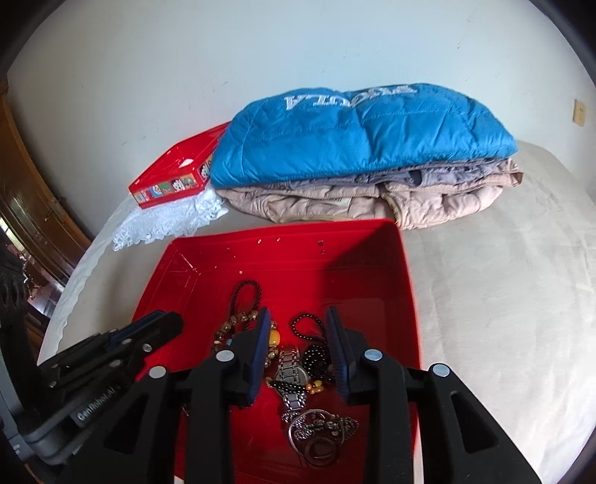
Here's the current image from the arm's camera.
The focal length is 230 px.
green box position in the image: not visible
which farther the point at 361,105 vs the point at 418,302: the point at 361,105
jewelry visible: 1
